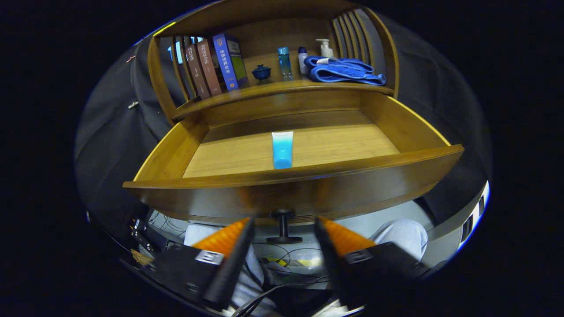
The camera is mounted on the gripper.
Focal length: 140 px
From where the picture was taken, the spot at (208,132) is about 37.6 cm away.
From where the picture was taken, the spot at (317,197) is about 11.7 cm away.
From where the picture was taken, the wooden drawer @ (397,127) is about 21.3 cm away.
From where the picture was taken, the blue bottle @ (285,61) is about 37.7 cm away.
